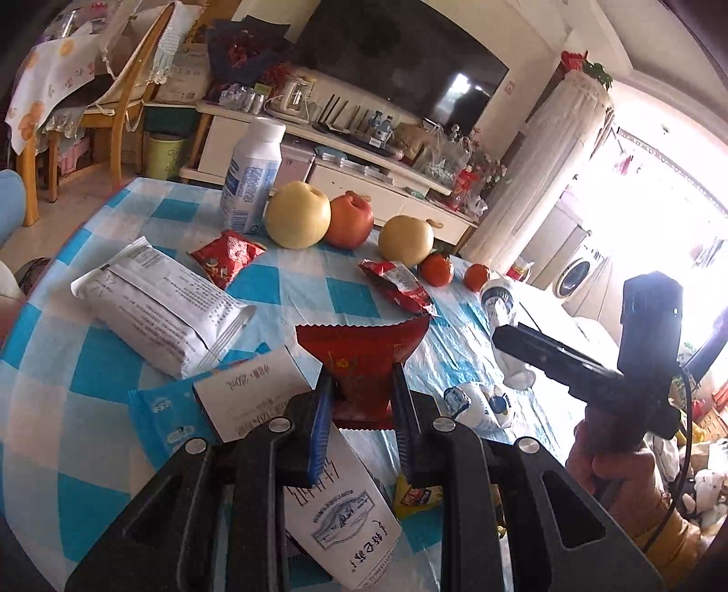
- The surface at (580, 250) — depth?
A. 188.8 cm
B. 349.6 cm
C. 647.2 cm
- A
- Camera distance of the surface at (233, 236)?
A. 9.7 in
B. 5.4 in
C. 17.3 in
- A
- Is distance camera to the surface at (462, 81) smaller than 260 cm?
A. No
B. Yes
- B
